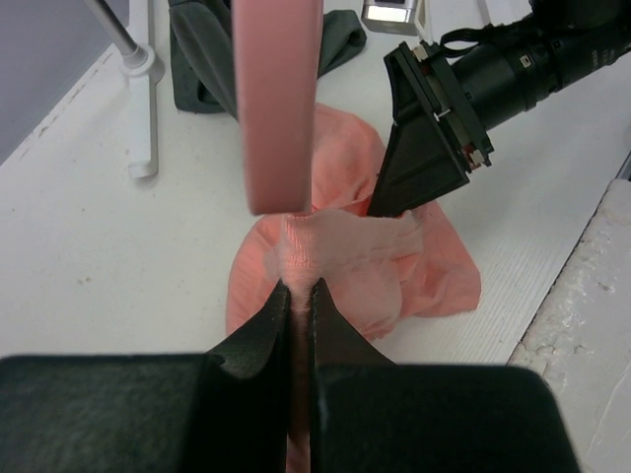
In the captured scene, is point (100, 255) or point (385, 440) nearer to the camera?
point (385, 440)

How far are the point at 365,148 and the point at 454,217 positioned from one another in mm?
131

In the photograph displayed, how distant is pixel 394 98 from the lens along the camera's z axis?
0.256 m

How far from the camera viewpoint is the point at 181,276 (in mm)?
467

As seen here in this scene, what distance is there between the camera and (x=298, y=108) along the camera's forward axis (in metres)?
0.079

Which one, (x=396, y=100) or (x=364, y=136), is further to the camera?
(x=364, y=136)

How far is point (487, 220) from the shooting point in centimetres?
43.4

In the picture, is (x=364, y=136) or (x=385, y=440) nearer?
(x=385, y=440)

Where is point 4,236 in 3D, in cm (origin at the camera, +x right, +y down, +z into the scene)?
(-43.4, -0.4, 51.9)

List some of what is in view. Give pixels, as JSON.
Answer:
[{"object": "thin pink plastic hanger", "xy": [279, 99]}]

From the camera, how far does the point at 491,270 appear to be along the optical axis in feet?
1.371

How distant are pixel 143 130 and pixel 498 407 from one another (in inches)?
22.42

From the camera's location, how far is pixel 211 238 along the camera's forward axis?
18.71 inches

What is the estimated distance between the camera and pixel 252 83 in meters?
0.075

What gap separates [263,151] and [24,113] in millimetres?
676

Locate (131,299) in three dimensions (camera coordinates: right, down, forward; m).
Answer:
(-0.233, 0.073, 0.467)

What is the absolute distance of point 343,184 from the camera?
1.328ft

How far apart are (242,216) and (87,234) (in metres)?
0.212
